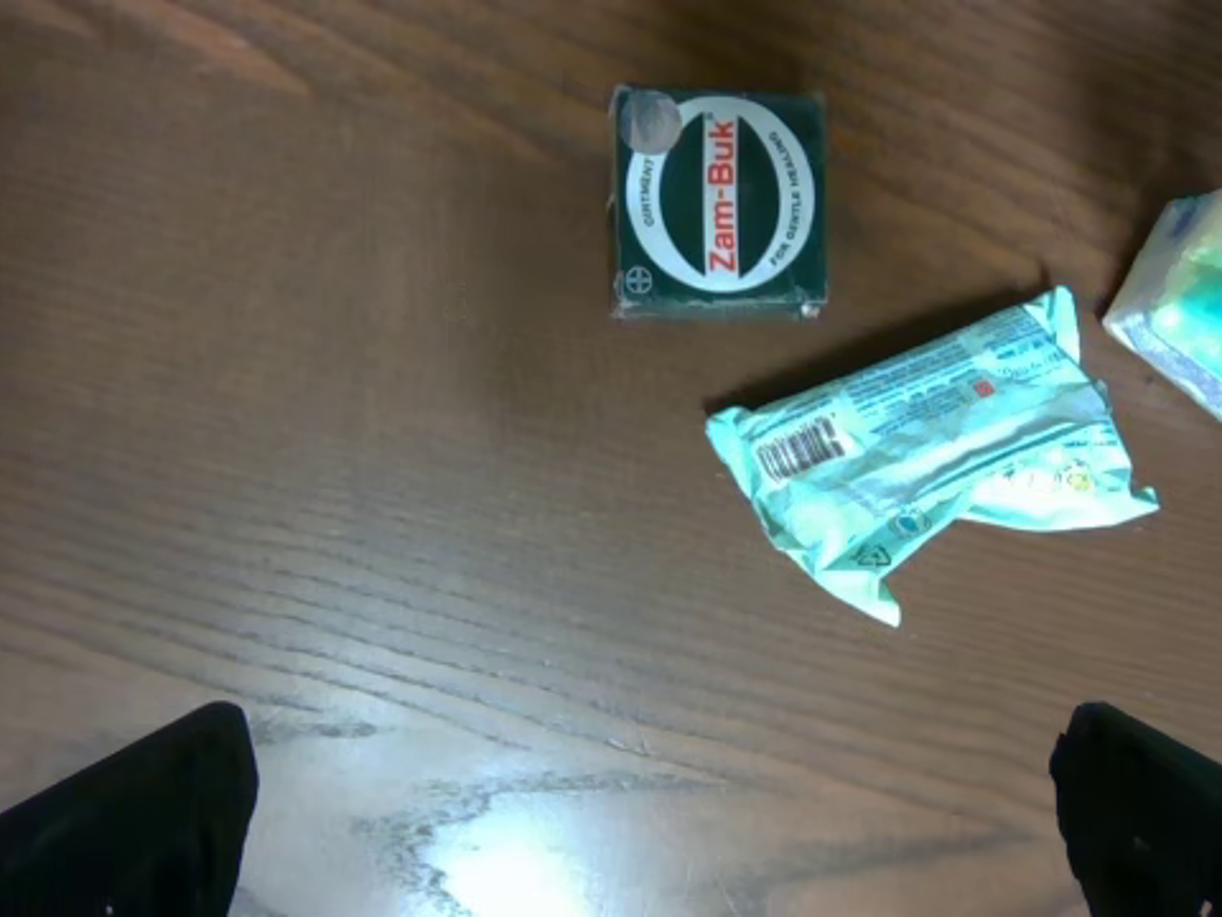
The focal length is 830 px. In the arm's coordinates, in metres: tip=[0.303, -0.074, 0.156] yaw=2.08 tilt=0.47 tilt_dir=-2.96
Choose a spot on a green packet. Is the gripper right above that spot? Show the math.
Green packet: at (958, 434)
Going straight down, the gripper lands at: (561, 562)
Gap right in the image ~ 0.112 m
Gap up in the image ~ 0.041 m
Image right, in the arm's axes = (cos(yaw), sin(yaw)) = (cos(2.08), sin(2.08)) = (-0.487, 0.873)
Image up, in the arm's axes = (-sin(yaw), cos(yaw)) = (-0.873, -0.487)
Move = gap right * image right + gap up * image up = 0.112 * (-0.487, 0.873) + 0.041 * (-0.873, -0.487) = (-0.090, 0.078) m
New position = tip + move = (0.303, -0.074) + (-0.090, 0.078) = (0.213, 0.004) m
Length of the move = sqrt((-0.090)**2 + 0.078**2) = 0.119 m
Lined up (within 0.02 m)? 0.119 >= 0.02, so no
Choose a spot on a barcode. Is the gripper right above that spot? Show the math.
Barcode: at (810, 447)
Going straight down, the gripper lands at: (561, 562)
Gap right in the image ~ 0.071 m
Gap up in the image ~ 0.037 m
Image right, in the arm's axes = (cos(yaw), sin(yaw)) = (cos(2.08), sin(2.08)) = (-0.487, 0.873)
Image up, in the arm's axes = (-sin(yaw), cos(yaw)) = (-0.873, -0.487)
Move = gap right * image right + gap up * image up = 0.071 * (-0.487, 0.873) + 0.037 * (-0.873, -0.487) = (-0.067, 0.044) m
New position = tip + move = (0.303, -0.074) + (-0.067, 0.044) = (0.236, -0.030) m
Length of the move = sqrt((-0.067)**2 + 0.044**2) = 0.080 m
Lined up (within 0.02 m)? 0.080 >= 0.02, so no
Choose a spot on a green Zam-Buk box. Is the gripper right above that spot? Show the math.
Green Zam-Buk box: at (721, 151)
Going straight down, the gripper lands at: (561, 562)
Gap right in the image ~ 0.044 m
Gap up in the image ~ 0.122 m
Image right, in the arm's axes = (cos(yaw), sin(yaw)) = (cos(2.08), sin(2.08)) = (-0.487, 0.873)
Image up, in the arm's axes = (-sin(yaw), cos(yaw)) = (-0.873, -0.487)
Move = gap right * image right + gap up * image up = 0.044 * (-0.487, 0.873) + 0.122 * (-0.873, -0.487) = (-0.128, -0.021) m
New position = tip + move = (0.303, -0.074) + (-0.128, -0.021) = (0.175, -0.095) m
Length of the move = sqrt((-0.128)**2 + (-0.021)**2) = 0.130 m
Lined up (within 0.02 m)? 0.130 >= 0.02, so no
